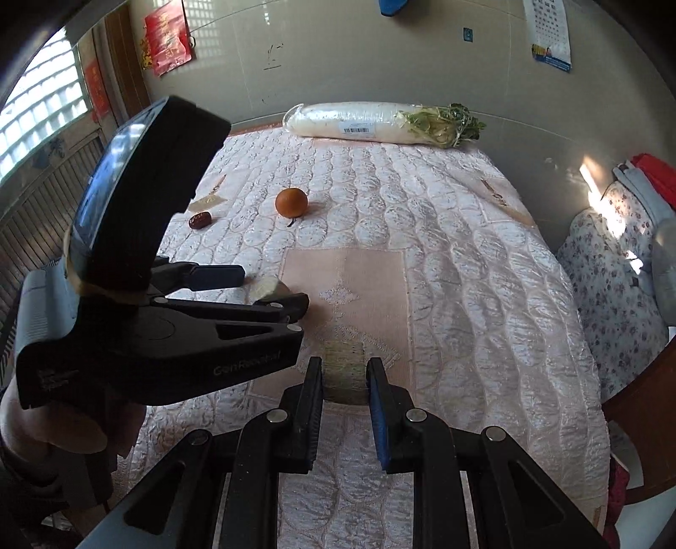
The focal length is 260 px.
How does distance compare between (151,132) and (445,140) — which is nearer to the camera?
(151,132)

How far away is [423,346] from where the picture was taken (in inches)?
6.30

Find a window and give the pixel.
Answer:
[38,109]

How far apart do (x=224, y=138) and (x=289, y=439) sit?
0.100 m

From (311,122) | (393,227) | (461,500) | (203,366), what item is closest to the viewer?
(461,500)

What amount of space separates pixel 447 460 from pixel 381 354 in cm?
10.5

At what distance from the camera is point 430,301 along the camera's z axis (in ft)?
0.588

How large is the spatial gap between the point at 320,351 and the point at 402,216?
15.7cm

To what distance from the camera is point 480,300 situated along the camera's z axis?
0.574 ft

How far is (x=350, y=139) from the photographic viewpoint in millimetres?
380

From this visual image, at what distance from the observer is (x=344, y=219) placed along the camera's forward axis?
246 millimetres

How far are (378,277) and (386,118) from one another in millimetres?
285

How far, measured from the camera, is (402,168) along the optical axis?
30.1 cm

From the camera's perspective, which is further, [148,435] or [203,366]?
[148,435]

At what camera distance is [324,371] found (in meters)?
0.110

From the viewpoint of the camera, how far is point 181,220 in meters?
0.294

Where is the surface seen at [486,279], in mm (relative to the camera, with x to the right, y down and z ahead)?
(118, -17, 185)

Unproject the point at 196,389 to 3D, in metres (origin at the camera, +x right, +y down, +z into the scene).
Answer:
(-0.049, 0.031, 0.076)
